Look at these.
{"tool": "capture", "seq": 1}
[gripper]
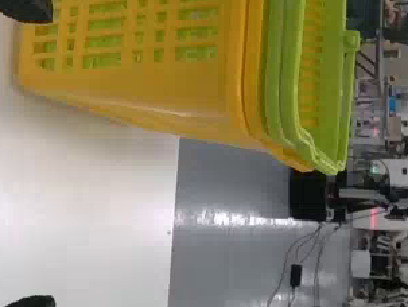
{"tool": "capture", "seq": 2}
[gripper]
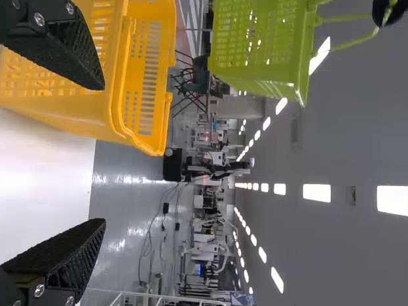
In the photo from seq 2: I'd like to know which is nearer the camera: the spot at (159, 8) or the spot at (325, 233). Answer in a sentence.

The spot at (159, 8) is the nearer one.

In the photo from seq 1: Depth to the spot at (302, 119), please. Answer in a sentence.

The spot at (302, 119) sits about 529 millimeters away.

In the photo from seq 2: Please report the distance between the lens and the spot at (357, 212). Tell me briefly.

Estimated at 3136 millimeters.

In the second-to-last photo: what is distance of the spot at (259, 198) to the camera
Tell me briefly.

About 3675 millimeters from the camera.

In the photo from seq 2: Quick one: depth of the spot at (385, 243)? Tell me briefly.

Roughly 2583 millimeters from the viewpoint.

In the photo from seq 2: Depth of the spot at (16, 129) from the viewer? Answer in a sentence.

I'd say 404 millimeters.

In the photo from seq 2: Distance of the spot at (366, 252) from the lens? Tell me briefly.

Roughly 2884 millimeters from the viewpoint.

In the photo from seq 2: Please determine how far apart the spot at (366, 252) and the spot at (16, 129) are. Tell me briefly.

Around 3486 millimeters, point to point.

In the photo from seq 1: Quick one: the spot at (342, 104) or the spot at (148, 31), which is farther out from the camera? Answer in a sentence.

The spot at (342, 104) is the more distant one.

